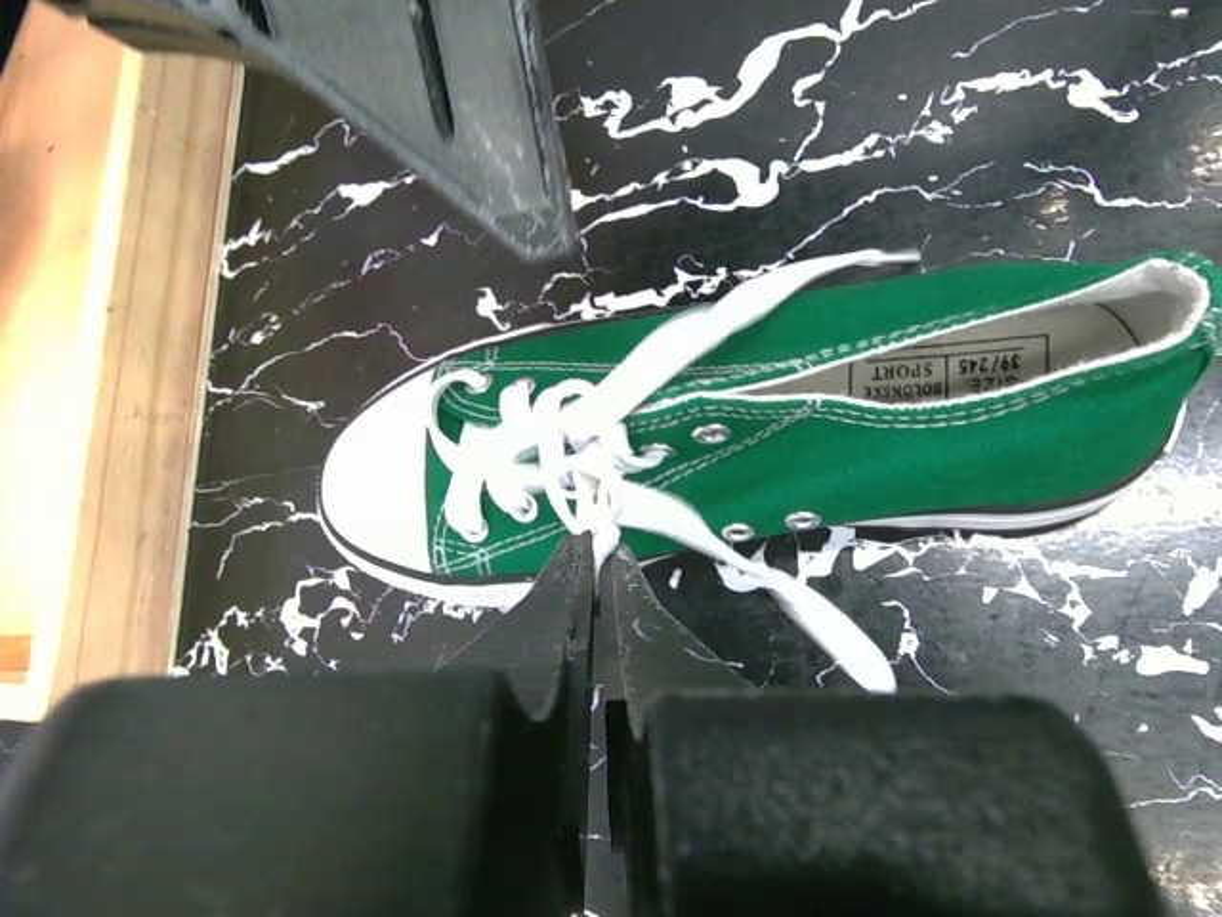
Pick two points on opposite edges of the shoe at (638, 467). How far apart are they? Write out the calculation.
Physical span ≈ 23.7 cm
Opposite edges: (327, 464), (1139, 474)
Span in the image = sqrt((1139 - 327)^2 + (474 - 464)^2) = 812 px
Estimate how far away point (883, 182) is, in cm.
23.7
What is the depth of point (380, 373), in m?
0.31
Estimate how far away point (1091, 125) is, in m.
0.21
